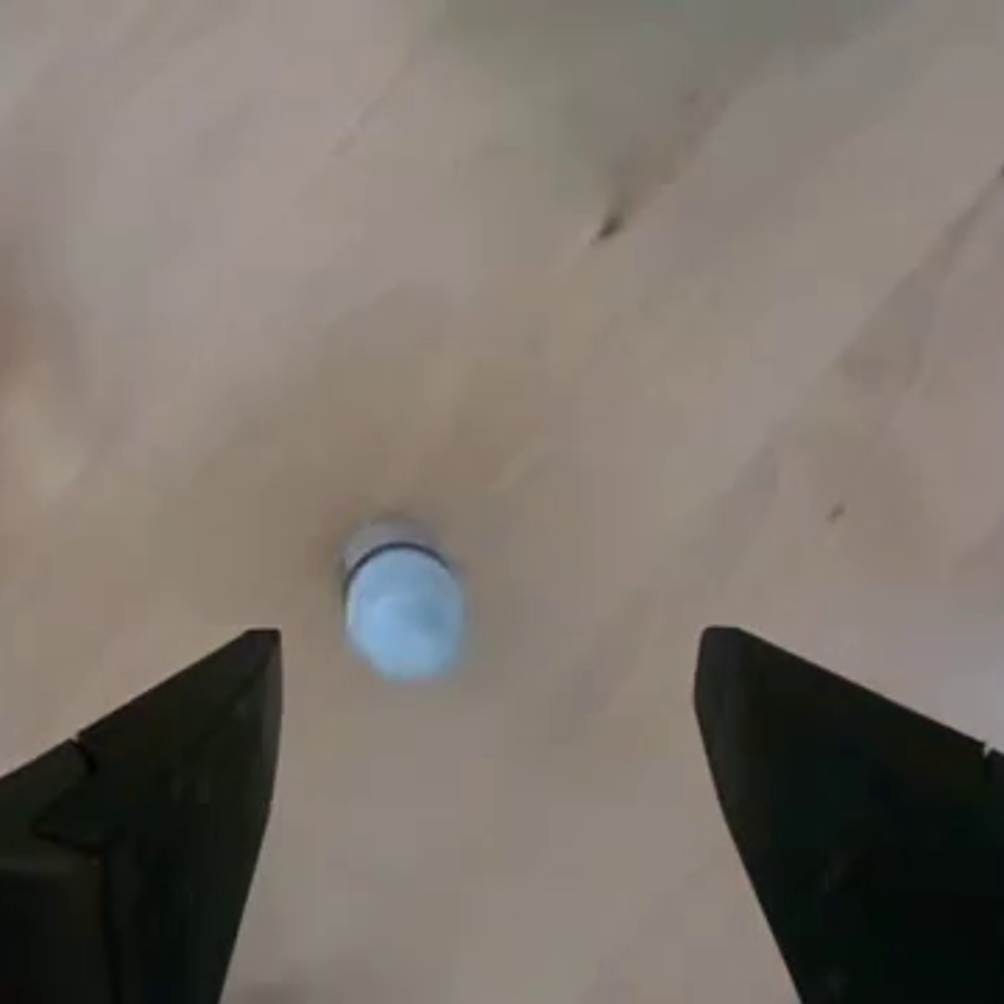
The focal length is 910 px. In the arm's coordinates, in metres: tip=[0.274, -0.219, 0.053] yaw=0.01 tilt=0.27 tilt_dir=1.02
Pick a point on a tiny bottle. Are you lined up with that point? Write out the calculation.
Tiny bottle: at (400, 606)
Where the gripper would land: (419, 614)
Offset right in the image: about -0.003 m
Offset up in the image: about 0.001 m
Image right, in the arm's axes = (cos(yaw), sin(yaw)) = (cos(0.01), sin(0.01)) = (1.000, 0.010)
Image up, in the arm's axes = (-sin(yaw), cos(yaw)) = (-0.010, 1.000)
Move = offset right * image right + offset up * image up = -0.003 * (1.000, 0.010) + 0.001 * (-0.010, 1.000) = (-0.003, 0.001) m
Goal = tip + move = (0.274, -0.219) + (-0.003, 0.001) = (0.271, -0.218) m
Length of the move = sqrt((-0.003)^2 + 0.001^2) = 0.003 m
Lined up (within 0.02 m)? 0.003 < 0.02, so yes
